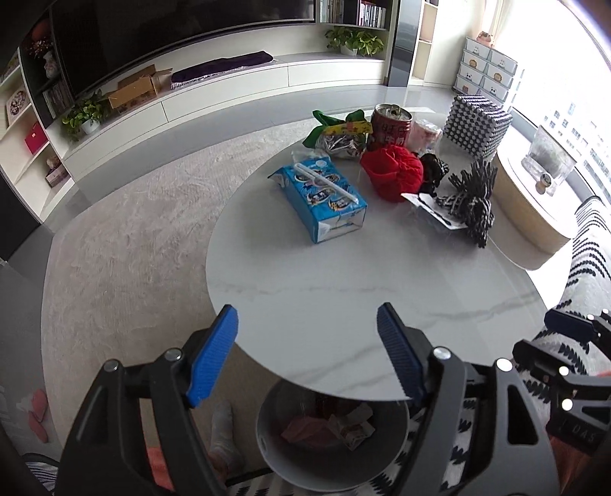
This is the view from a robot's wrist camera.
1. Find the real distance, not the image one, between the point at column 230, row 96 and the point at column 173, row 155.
roughly 61.3 cm
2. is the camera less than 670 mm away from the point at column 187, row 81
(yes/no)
no
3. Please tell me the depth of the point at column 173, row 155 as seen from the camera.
roughly 104.2 cm
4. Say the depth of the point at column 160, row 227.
roughly 78.1 cm
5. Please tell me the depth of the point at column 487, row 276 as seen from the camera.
roughly 24.3 cm
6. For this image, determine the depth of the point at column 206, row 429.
roughly 43.7 cm
